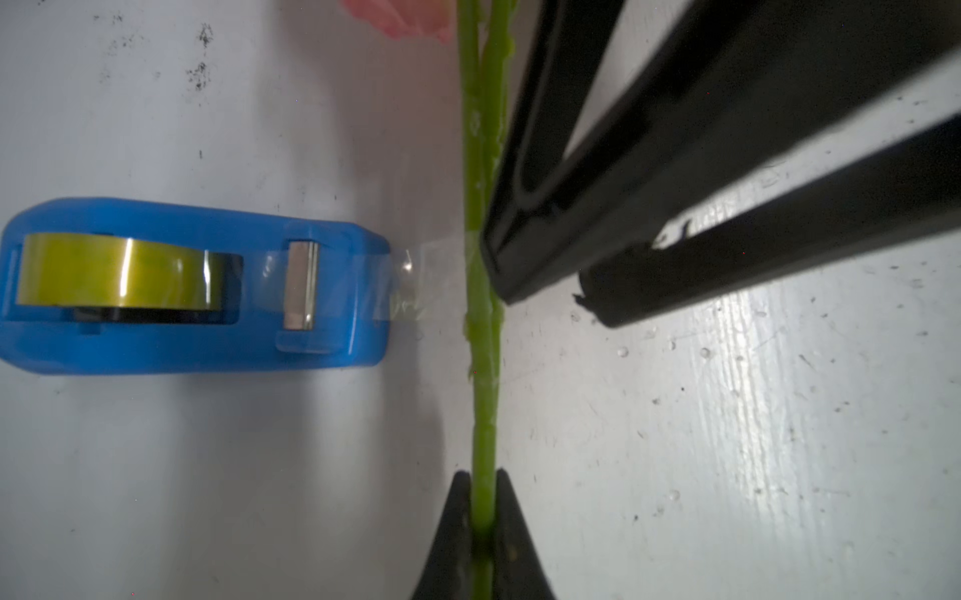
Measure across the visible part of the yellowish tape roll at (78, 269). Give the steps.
Physical span ≈ 1.8 cm
Edges: (120, 306), (122, 237)
Span in pixels = √((122 − 120)² + (306 − 237)²) = 69 px
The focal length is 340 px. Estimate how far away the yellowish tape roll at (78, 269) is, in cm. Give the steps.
Depth = focal length × physical span / span in pixels = 340 × 1.8 / 69 = 8.9 cm
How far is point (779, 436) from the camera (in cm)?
12.0
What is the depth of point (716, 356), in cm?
12.5
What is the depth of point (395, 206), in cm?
14.6
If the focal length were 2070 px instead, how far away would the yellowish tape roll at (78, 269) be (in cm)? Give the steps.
Depth = focal length × physical span / span in pixels = 2070 × 1.8 / 69 = 54.0 cm
